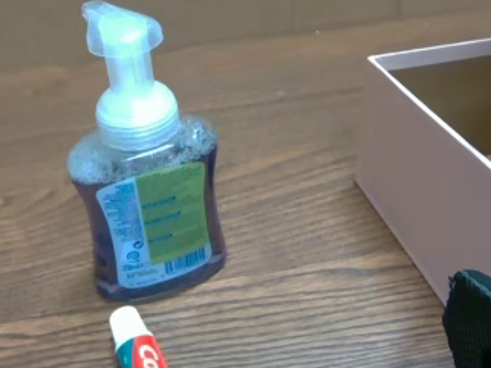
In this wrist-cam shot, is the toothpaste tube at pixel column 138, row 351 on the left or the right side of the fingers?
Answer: left
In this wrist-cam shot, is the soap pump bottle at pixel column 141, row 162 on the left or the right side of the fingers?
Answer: left
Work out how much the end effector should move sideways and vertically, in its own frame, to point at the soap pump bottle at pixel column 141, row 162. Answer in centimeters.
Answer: 3.3cm left, 6.2cm down
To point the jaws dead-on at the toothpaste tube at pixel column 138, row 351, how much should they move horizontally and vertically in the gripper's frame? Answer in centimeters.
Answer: 3.3cm left, 14.3cm down
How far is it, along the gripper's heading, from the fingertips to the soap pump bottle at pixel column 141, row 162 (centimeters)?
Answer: about 14.4cm
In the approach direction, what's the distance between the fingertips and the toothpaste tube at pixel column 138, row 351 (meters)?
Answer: about 0.097m
